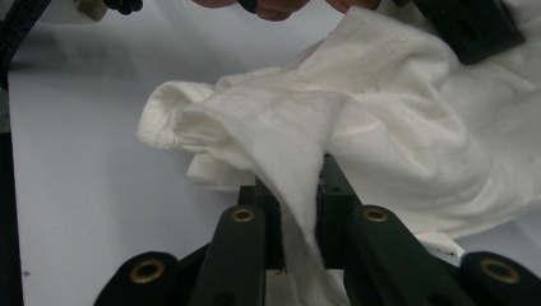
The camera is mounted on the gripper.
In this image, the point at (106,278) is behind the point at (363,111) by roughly 0.020 m.
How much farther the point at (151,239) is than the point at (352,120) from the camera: 0.036 m.
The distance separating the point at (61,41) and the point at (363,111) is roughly 0.242 m.
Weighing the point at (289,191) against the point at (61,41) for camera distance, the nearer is the point at (289,191).
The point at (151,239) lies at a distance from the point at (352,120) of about 0.112 m.
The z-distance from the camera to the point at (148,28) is 0.246 m.
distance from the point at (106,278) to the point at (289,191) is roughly 0.105 m
